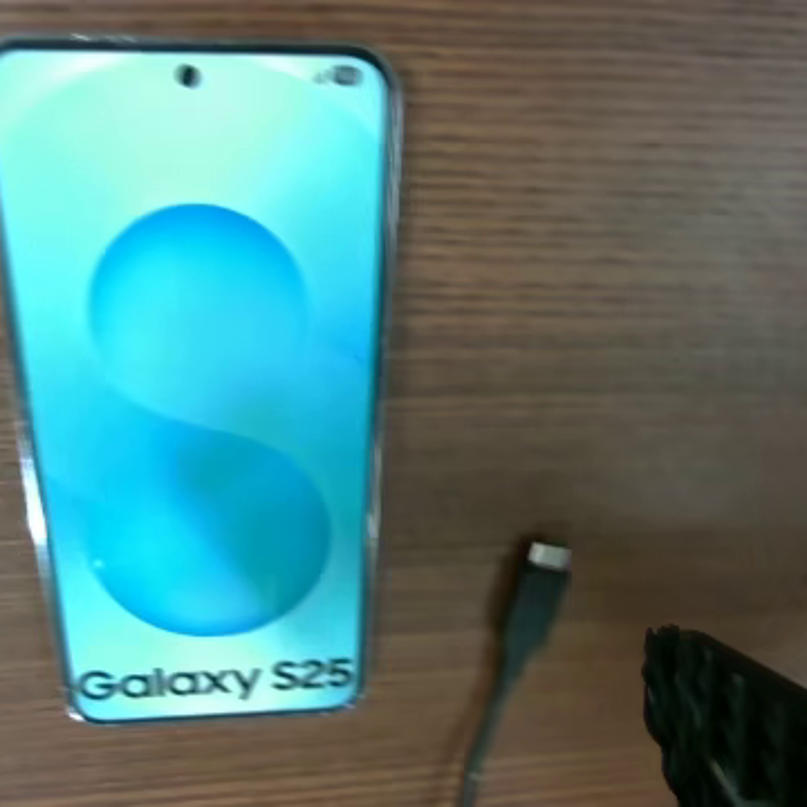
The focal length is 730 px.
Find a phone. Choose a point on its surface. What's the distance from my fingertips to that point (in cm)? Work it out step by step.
Where the fingertips would meet: at (314, 662), depth ≈ 9.5 cm
Phone: at (189, 160), depth ≈ 12.5 cm
Ahead = object depth − fingertip depth = 12.5 − 9.5 = 3.0 cm
Right of the fingertips ≈ -2.2 cm
Down from the fingertips ≈ -7.6 cm
Total distance = √(ahead² + right² + down²) = √(3.0² + (-2.2)² + (-7.6)²) = 8.5 cm
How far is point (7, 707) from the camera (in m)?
0.175
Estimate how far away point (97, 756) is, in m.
0.185
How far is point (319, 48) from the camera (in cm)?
12.2
